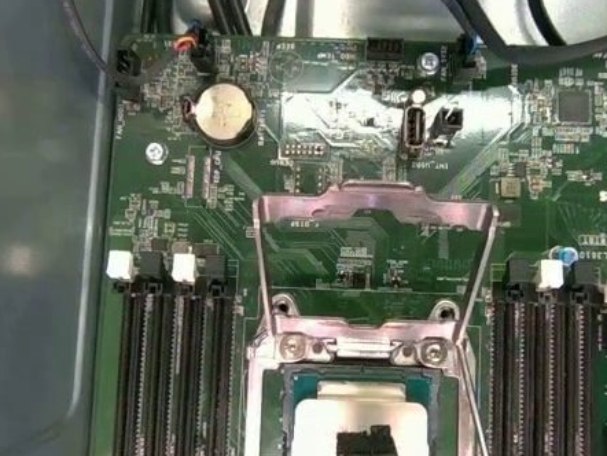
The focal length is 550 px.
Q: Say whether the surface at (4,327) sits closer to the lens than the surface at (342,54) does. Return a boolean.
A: True
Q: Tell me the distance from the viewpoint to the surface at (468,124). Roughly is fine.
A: 189 mm.
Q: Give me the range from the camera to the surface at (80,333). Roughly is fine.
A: 182 mm.
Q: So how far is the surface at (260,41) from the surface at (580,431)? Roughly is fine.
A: 172 mm.
